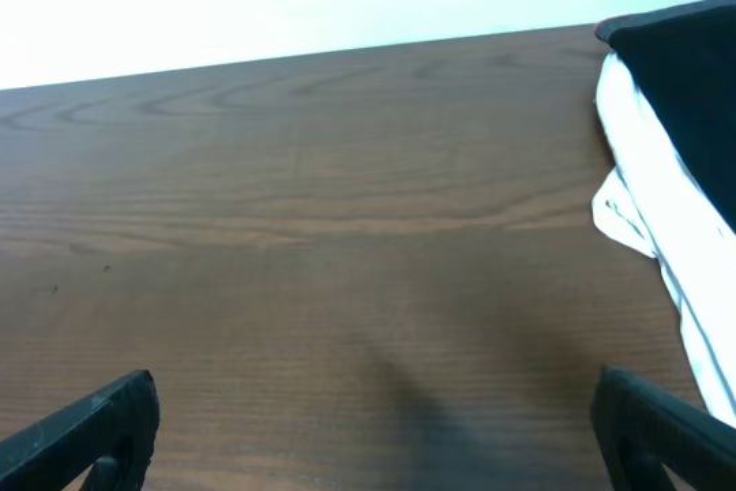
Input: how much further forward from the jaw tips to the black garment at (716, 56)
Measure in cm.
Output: 32.1 cm
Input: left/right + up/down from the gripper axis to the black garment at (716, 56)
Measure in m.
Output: Right by 0.281 m; up by 0.062 m
